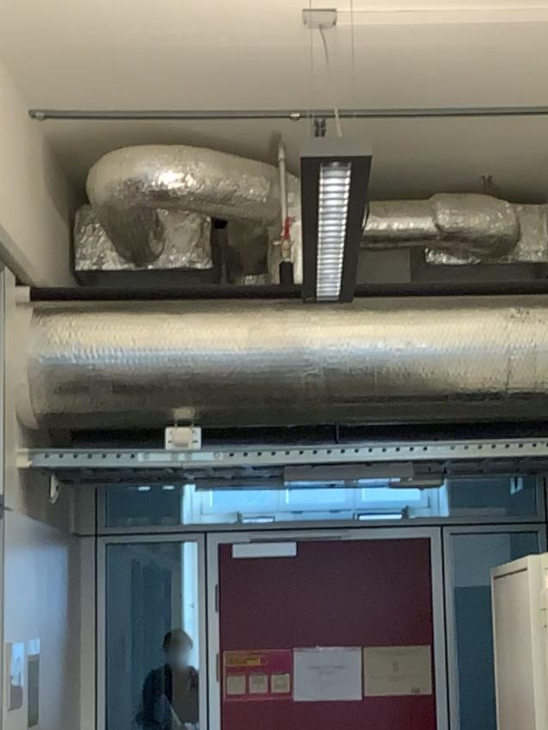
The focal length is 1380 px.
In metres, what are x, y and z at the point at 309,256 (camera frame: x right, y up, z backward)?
(0.09, 0.26, -3.38)

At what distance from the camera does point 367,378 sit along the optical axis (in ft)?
16.0

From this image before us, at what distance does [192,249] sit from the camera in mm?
4905

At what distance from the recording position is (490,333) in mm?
4827

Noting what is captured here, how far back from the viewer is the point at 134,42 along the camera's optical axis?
441 centimetres

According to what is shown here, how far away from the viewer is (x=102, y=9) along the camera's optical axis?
418cm

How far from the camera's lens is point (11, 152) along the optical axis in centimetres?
469

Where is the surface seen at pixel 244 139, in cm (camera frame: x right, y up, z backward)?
(-10, 81, -504)

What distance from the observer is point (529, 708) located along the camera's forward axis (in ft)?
13.1

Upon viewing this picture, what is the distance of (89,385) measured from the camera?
498 cm

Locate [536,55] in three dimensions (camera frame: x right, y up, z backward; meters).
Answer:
(0.85, 1.01, -4.49)

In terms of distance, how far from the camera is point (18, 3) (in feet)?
13.6
